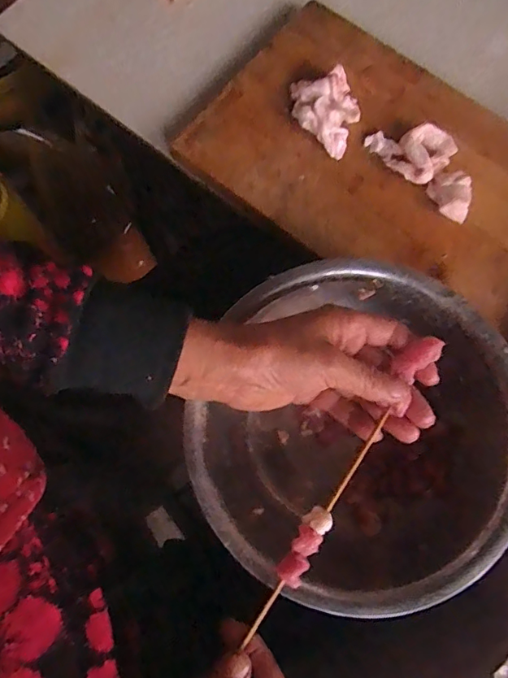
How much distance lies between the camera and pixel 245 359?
27.2 cm

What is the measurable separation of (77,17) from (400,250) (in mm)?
390

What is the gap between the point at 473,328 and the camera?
13.01 inches

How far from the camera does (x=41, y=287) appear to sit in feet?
0.843

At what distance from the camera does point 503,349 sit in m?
0.322

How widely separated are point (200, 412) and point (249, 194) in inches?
7.63

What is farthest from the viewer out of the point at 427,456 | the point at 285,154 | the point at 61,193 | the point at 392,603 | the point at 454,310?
the point at 61,193

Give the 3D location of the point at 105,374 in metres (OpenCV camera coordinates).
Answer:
(-0.089, 0.021, 0.286)

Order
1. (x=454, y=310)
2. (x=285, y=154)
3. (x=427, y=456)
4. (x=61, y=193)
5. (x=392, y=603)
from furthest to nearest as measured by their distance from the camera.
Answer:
(x=61, y=193)
(x=285, y=154)
(x=427, y=456)
(x=454, y=310)
(x=392, y=603)

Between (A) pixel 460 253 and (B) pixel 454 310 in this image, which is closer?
(B) pixel 454 310

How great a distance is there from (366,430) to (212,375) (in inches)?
4.31

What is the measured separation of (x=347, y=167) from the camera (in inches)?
16.13

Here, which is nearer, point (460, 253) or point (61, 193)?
point (460, 253)

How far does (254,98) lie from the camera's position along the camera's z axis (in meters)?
0.427

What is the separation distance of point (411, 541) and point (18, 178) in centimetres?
75.6

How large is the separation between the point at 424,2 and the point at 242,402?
0.457m

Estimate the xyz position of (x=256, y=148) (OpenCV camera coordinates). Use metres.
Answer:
(0.002, -0.166, 0.415)

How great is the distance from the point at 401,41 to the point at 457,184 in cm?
19.5

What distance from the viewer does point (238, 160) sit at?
1.345 feet

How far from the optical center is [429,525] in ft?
1.153

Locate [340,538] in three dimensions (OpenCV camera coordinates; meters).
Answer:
(0.067, 0.155, 0.368)

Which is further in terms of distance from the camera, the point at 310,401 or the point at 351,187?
the point at 351,187

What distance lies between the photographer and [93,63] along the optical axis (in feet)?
1.532
